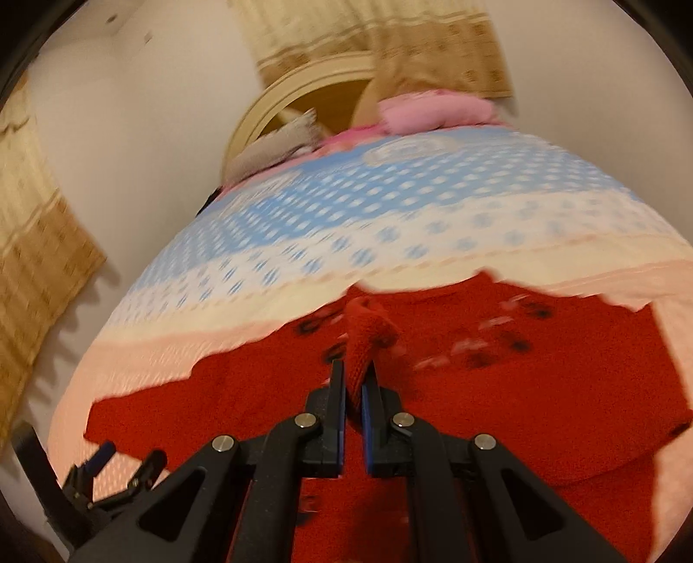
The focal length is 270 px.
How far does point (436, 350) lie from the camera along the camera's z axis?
0.231 metres

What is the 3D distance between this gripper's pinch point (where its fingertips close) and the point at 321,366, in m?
0.135

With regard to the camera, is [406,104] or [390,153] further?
[406,104]

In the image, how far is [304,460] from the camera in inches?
2.41

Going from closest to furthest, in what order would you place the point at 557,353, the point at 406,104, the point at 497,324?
the point at 557,353 → the point at 497,324 → the point at 406,104

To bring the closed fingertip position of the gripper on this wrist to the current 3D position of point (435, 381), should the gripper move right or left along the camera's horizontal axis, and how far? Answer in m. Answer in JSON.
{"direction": "right", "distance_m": 0.070}

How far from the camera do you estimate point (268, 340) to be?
311 mm

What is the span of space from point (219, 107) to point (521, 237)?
195.5cm

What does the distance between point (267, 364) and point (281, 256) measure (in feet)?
0.773

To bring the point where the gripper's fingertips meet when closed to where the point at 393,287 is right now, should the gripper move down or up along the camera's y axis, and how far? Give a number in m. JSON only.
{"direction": "up", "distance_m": 0.049}

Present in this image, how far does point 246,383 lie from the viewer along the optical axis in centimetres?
26.7

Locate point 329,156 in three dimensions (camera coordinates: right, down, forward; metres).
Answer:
(-0.082, -0.590, 1.007)

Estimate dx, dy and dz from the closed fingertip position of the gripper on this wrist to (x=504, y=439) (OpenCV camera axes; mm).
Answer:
(110, 65, 17)

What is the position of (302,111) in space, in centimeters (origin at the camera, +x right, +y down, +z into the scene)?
(-29.2, -116.3, 134.7)

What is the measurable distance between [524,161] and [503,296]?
515 millimetres

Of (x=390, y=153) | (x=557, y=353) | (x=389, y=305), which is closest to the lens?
(x=557, y=353)

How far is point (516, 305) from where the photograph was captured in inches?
9.22

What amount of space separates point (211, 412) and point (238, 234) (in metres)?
0.528

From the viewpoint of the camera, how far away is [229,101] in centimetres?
130.0

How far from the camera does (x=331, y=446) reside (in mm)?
66

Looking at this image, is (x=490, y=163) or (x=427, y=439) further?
(x=490, y=163)

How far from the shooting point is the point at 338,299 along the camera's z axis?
1.062 ft

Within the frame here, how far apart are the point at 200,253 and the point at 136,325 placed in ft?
0.907

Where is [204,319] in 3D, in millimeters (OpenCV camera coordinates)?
(-243, 37, 401)

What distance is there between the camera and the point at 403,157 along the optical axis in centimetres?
71.7

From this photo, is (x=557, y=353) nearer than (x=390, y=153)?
Yes

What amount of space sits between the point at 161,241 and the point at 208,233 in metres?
1.278
